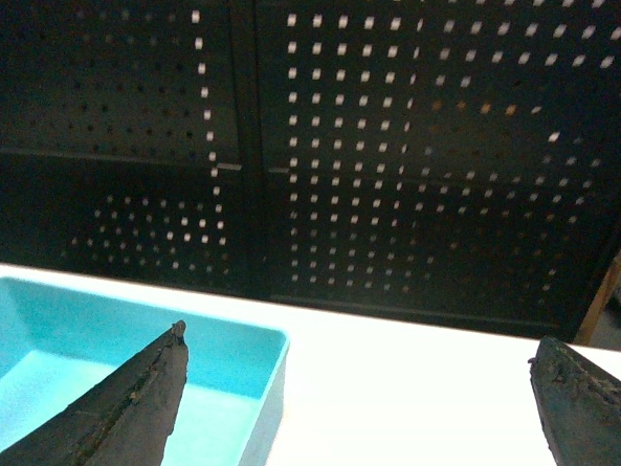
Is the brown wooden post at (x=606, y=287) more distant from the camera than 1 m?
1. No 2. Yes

1. No

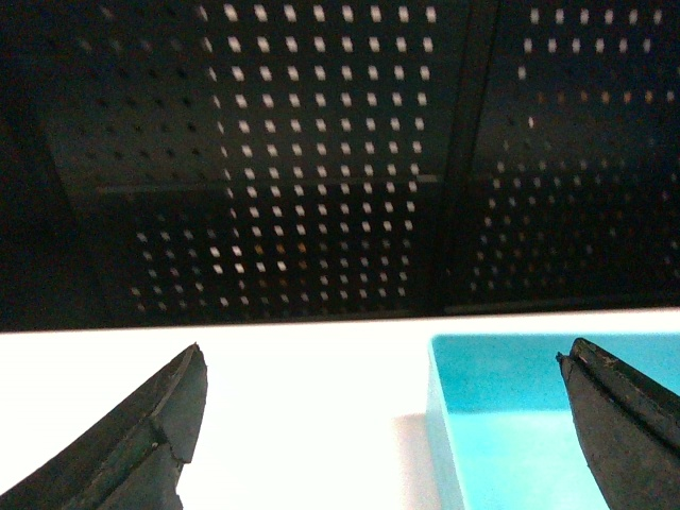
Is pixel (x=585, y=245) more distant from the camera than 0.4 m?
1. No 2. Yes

2. Yes

